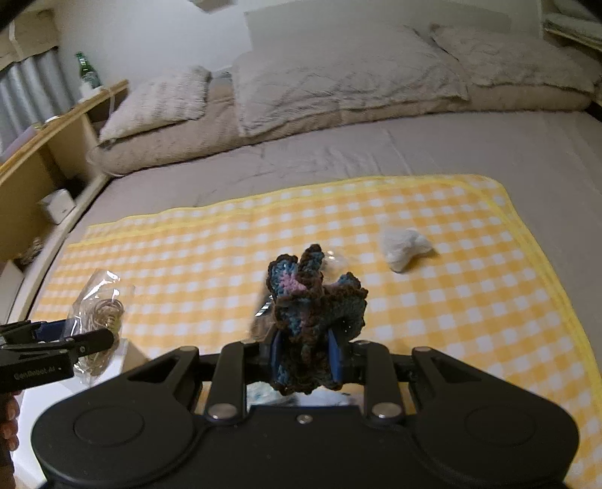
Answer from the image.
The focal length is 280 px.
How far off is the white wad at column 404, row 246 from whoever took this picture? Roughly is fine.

34 cm

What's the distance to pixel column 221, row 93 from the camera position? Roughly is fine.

75 cm

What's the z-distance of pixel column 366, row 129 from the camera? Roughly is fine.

67 cm

